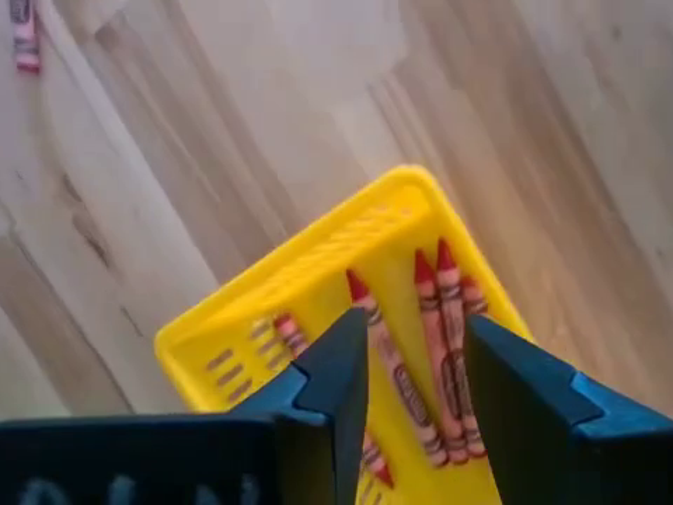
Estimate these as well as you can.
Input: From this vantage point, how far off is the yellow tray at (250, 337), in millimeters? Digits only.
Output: 192
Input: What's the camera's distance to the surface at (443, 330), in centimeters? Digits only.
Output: 18
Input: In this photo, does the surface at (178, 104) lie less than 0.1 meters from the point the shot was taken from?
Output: no
